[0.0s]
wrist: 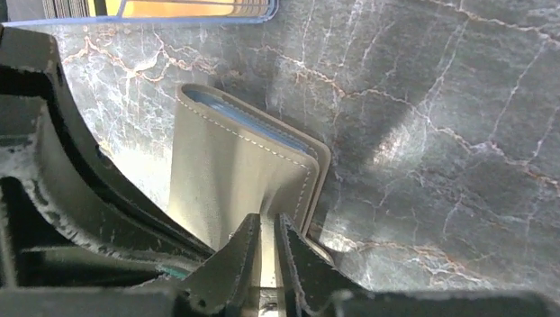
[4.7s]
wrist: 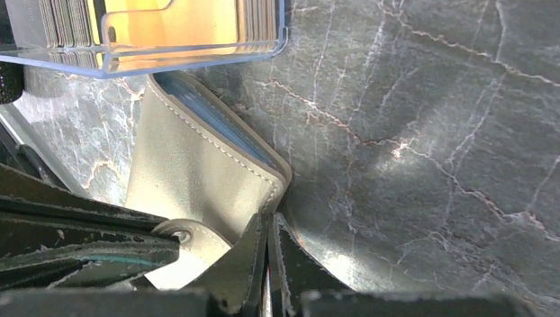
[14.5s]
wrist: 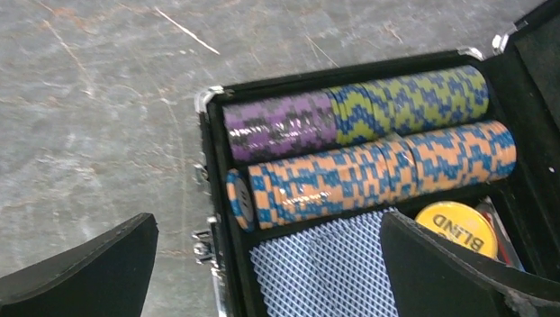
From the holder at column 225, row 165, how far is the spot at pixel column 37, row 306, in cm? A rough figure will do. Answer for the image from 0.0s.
roughly 13 cm
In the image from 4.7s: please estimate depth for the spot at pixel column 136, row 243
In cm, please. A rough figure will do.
roughly 13 cm
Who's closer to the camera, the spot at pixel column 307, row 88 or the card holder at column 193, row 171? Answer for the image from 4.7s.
the spot at pixel column 307, row 88
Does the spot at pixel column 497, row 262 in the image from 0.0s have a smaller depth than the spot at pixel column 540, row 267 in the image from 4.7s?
no
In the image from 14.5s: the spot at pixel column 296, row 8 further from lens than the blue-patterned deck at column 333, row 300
yes
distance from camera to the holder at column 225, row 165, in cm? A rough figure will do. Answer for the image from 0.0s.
roughly 16 cm
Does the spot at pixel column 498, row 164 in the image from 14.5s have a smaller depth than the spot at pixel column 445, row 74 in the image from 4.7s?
no
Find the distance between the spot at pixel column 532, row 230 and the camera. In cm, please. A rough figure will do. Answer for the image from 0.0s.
roughly 11 cm
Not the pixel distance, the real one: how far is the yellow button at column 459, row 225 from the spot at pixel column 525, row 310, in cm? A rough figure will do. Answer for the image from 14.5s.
roughly 19 cm
